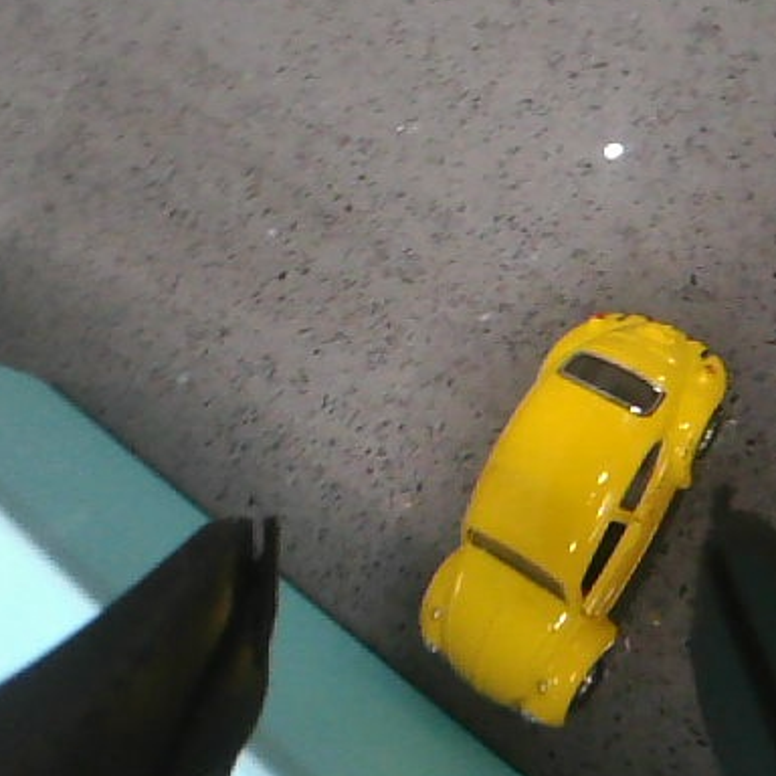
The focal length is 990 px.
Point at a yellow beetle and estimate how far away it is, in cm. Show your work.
Pixel: (603, 439)
Edge pixels: (483, 693), (660, 323)
Apparent span = √((660 - 483)² + (693 - 323)²) = 410 px
Real span ≈ 10.4 cm
Depth = focal length · real span / apparent span = 990 · 10.4 / 410 = 25.1 cm
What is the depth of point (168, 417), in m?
0.341
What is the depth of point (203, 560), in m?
0.100
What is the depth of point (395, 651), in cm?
28.7
